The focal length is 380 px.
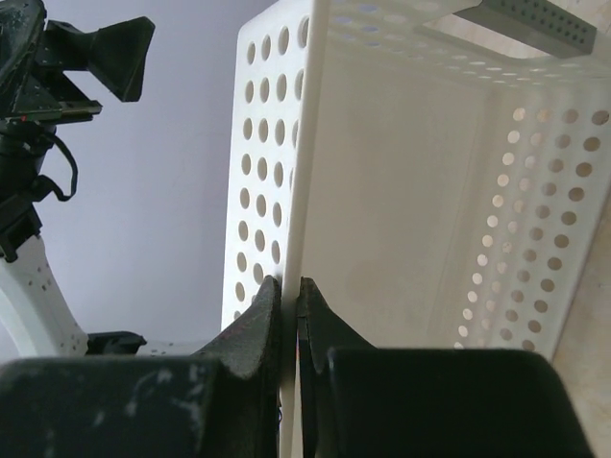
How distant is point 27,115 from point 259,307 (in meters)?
0.281

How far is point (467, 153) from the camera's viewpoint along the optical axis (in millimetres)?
241

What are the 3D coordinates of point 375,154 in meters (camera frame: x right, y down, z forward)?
(0.039, -0.042, 0.212)

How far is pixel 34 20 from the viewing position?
228 millimetres

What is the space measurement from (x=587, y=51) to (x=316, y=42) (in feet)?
0.530

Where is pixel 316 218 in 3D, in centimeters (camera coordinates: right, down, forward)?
(0.6, -0.6, 20.3)

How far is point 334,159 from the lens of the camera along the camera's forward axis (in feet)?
0.663

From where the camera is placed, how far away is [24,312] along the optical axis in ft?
1.357

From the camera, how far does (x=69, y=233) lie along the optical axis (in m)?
0.754

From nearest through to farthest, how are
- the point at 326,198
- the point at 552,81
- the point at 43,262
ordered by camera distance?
the point at 326,198, the point at 552,81, the point at 43,262

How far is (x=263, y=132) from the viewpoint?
0.472 feet

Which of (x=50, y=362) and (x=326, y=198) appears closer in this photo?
(x=50, y=362)

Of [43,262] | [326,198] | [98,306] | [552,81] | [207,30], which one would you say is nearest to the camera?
[326,198]

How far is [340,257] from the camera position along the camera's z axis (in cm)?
21.5

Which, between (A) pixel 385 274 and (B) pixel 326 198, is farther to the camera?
(A) pixel 385 274

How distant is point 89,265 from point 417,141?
758 millimetres

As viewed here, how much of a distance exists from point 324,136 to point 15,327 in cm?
43.6

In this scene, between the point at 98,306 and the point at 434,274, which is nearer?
the point at 434,274

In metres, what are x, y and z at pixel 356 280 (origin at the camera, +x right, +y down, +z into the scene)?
(0.030, 0.031, 0.223)

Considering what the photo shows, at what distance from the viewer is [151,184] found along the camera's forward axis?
760mm

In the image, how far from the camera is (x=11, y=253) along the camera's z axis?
1.245 ft

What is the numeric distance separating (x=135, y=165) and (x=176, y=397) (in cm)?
80.3

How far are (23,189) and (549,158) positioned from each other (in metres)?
0.453
